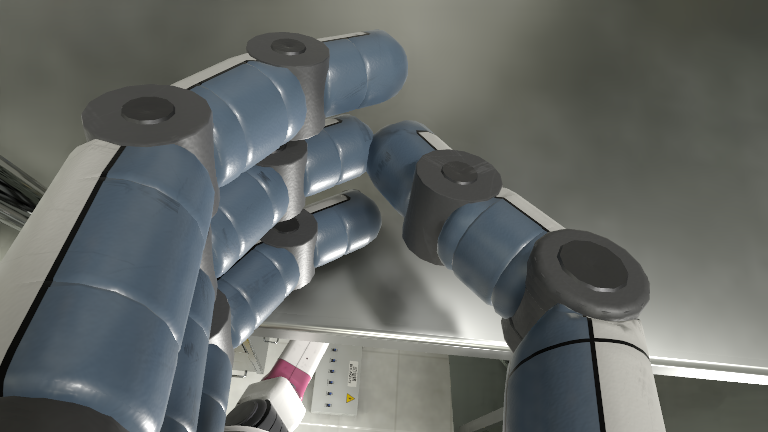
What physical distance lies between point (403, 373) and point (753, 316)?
169.33 inches

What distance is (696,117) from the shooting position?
20.2cm

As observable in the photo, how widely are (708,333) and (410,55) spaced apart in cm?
14.4

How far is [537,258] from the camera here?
9.4 cm

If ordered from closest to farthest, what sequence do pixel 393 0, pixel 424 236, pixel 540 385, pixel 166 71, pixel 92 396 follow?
pixel 92 396
pixel 540 385
pixel 424 236
pixel 166 71
pixel 393 0

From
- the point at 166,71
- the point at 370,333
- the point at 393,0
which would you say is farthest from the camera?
the point at 393,0

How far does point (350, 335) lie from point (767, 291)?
14.7 cm

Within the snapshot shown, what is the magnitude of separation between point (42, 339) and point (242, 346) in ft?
9.637

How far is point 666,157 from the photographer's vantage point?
7.66 inches

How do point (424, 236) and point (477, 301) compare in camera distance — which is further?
point (477, 301)

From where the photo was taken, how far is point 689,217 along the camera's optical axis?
0.616 feet

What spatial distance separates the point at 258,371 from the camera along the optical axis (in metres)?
3.304

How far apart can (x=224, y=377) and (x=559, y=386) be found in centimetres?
6.2

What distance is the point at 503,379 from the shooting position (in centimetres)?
345.9

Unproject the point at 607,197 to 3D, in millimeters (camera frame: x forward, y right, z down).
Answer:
(187, 81, -7)

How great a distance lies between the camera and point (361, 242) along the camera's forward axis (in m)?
0.141

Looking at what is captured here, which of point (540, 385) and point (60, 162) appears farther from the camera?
point (60, 162)

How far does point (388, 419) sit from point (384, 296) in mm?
4246

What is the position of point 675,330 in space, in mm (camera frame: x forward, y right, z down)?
(174, 98, 39)

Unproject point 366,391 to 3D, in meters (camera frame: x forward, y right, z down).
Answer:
(4.182, -0.142, 1.424)

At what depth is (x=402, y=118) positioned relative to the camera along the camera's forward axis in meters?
0.188

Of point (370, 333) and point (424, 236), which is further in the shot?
point (370, 333)

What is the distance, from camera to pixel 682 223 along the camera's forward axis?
0.187 meters
